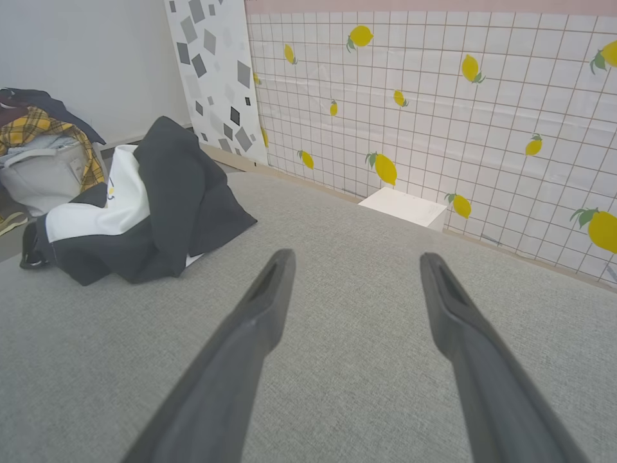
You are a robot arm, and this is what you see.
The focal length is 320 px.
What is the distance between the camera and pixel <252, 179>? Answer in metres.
0.549 m
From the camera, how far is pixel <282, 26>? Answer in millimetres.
955 mm
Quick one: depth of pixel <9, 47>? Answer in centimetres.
130.4 cm
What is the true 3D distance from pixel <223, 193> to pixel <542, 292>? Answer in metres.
0.348 m
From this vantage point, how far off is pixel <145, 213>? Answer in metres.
0.331 m
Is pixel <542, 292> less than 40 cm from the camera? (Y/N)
Y
